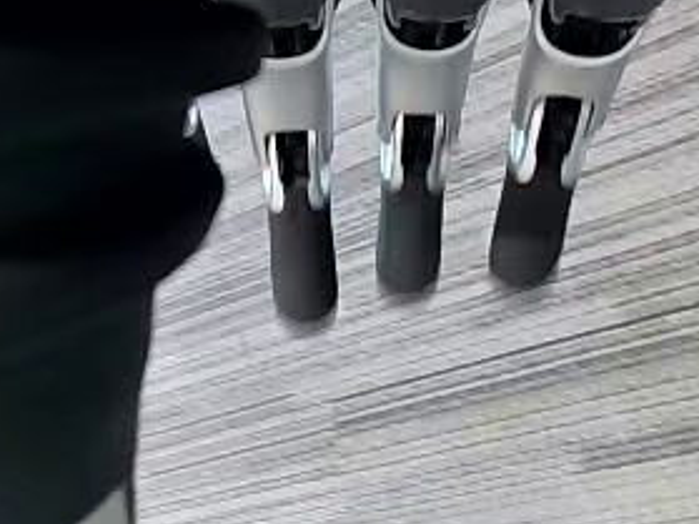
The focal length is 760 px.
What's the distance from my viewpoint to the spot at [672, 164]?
Roughly 61.4 centimetres.
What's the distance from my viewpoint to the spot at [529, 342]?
Roughly 64.8 centimetres.
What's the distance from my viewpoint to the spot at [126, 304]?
Roughly 6.0 centimetres.
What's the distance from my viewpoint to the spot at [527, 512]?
Roughly 62.2 centimetres.
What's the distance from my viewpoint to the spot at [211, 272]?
Roughly 86.4 centimetres.
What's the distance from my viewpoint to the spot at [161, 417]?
Roughly 85.9 centimetres.
